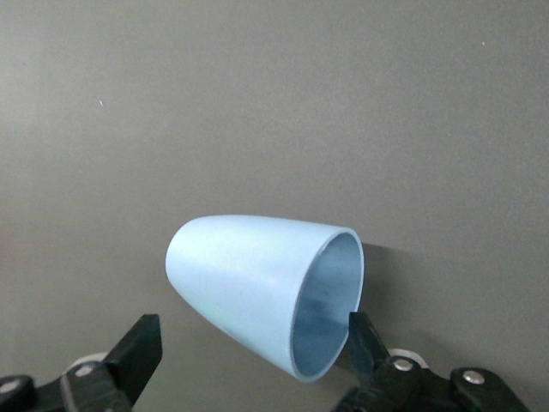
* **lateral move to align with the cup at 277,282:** 1.0 centimeters right
